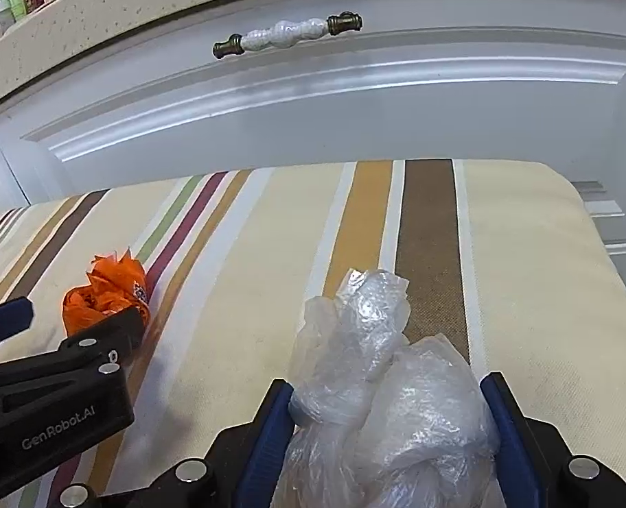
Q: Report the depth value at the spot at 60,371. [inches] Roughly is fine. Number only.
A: 4
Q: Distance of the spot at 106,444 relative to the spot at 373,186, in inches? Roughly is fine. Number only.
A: 8
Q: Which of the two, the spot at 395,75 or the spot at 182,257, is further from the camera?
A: spot at 395,75
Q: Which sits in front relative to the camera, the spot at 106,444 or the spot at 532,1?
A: spot at 106,444
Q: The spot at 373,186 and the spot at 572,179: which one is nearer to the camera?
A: spot at 373,186
